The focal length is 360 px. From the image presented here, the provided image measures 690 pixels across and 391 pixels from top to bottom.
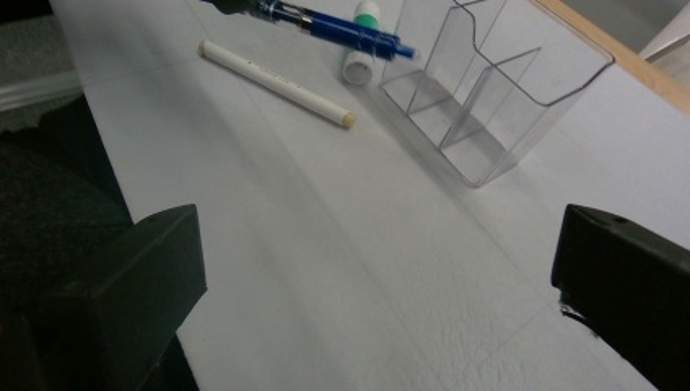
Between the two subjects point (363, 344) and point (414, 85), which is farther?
point (414, 85)

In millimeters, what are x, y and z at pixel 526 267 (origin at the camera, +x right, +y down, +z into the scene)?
(124, 50, 240)

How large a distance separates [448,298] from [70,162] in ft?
0.981

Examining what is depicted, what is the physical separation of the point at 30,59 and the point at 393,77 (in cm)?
113.6

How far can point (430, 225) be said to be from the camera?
0.246m

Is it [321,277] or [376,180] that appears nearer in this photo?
[321,277]

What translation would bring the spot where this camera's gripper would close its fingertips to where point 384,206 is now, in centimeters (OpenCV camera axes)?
(1.9, 0.1, 13.5)

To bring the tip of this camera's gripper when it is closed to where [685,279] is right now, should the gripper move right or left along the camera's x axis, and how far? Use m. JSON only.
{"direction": "right", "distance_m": 0.050}

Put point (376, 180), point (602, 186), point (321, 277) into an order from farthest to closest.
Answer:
point (602, 186), point (376, 180), point (321, 277)

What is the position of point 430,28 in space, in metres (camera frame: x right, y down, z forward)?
(0.058, -0.113, 0.239)

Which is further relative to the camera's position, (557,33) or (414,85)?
(414,85)

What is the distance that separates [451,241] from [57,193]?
0.252 metres

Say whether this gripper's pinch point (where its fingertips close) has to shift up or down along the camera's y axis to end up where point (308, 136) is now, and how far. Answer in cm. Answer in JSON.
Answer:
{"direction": "up", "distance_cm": 5.1}

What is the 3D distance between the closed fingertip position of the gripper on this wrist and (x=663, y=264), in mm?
69

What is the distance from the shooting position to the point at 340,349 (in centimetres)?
19.4

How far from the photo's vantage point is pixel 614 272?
75 mm

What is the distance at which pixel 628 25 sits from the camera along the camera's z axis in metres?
1.424

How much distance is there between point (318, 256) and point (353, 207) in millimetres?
44

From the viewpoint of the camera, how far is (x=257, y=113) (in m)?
0.274

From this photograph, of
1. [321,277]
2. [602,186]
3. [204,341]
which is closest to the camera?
[204,341]

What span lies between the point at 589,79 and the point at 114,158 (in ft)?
1.020

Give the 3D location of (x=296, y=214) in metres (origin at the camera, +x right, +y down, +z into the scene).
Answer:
(-0.031, 0.013, 0.234)

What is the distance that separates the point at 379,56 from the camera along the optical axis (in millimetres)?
173

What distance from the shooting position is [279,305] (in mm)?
201

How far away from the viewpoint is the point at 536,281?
236mm

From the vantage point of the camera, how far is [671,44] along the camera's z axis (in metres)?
1.685

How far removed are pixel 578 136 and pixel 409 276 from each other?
0.226 metres
